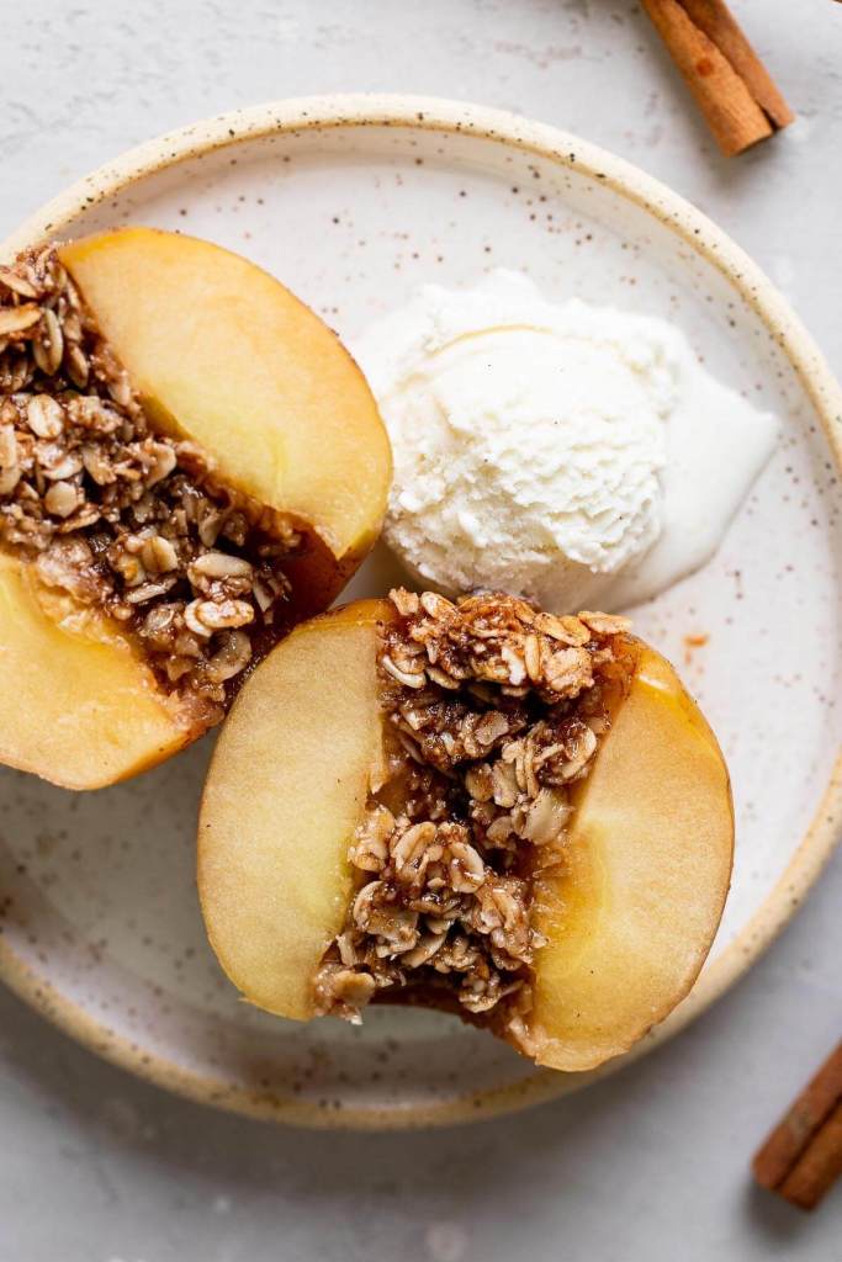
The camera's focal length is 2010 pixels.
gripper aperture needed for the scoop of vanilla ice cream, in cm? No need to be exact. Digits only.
5
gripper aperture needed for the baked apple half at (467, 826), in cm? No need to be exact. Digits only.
7
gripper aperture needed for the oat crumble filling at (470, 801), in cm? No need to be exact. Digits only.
3
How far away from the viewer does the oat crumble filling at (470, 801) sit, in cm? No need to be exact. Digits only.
29
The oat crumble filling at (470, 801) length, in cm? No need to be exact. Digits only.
6
